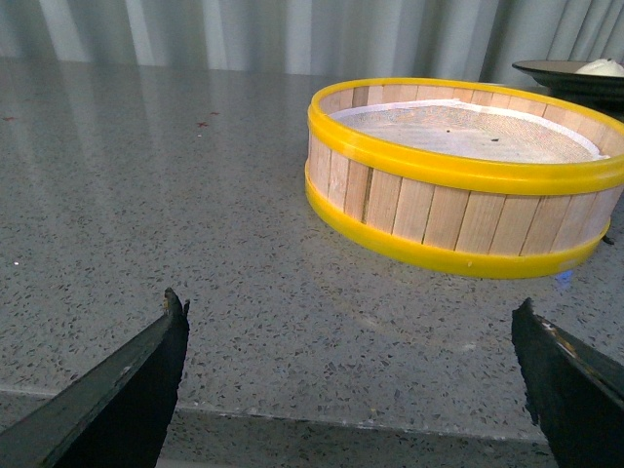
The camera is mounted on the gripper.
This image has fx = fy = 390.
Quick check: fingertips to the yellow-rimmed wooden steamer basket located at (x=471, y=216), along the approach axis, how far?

10.2 centimetres

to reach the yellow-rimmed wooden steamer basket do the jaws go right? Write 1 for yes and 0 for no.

1

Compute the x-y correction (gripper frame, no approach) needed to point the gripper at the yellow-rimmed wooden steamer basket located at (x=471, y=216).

7.4 centimetres to the right; 2.1 centimetres down

